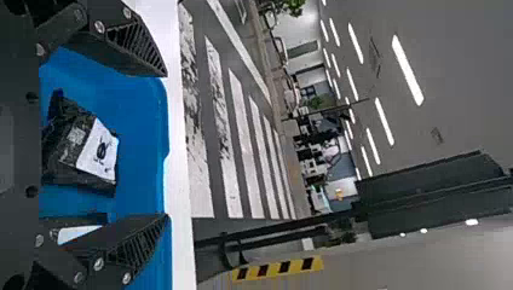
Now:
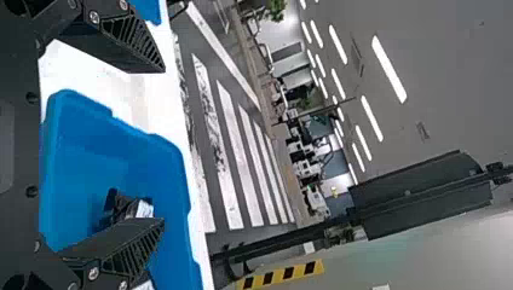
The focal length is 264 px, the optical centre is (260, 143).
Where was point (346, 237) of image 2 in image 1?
[348, 240]
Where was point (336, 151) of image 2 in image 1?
[344, 154]
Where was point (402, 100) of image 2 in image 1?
[418, 103]
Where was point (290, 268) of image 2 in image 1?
[287, 263]
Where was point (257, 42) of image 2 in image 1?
[272, 36]
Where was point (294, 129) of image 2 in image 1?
[304, 127]
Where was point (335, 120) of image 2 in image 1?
[346, 120]
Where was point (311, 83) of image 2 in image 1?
[325, 83]
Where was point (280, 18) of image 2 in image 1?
[298, 13]
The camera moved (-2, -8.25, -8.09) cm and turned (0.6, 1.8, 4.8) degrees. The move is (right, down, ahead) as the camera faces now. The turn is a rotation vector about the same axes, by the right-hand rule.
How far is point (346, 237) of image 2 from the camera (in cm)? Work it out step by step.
Match in image 1: (348, 240)
Lens distortion: small
Without the rotation = (348, 240) rotated by (-0.6, -1.8, -4.8) degrees = (347, 235)
Shift in y = 235 - 237 = -2 px, too small to triangulate
Estimated depth ≈ 884.4 cm
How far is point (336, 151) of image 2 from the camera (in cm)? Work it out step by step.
Match in image 1: (344, 154)
Lens distortion: small
Without the rotation = (344, 154) rotated by (-0.6, -1.8, -4.8) degrees = (336, 150)
Shift in y = 150 - 151 = -1 px, too small to triangulate
Estimated depth ≈ 833.5 cm
